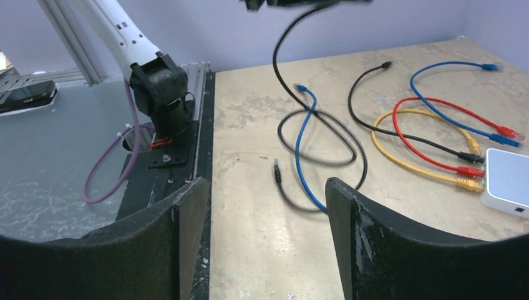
Q1. Align with the red plug at (471, 172): left or right?
A1. It's right for the red plug at (471, 172).

Q2. how far in front of the tool tip is the red plug at (471, 172), along the approach
A2. 6.8 inches along the approach axis.

